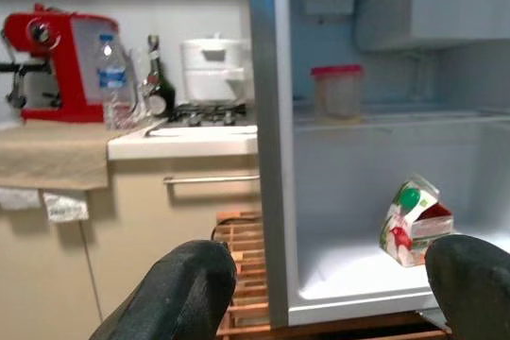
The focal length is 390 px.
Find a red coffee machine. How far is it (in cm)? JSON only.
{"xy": [44, 56], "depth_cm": 93.8}
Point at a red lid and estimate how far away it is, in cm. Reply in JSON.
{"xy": [337, 70], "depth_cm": 47.3}
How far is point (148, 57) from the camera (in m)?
1.160
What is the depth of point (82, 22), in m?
0.925
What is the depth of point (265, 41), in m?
0.358
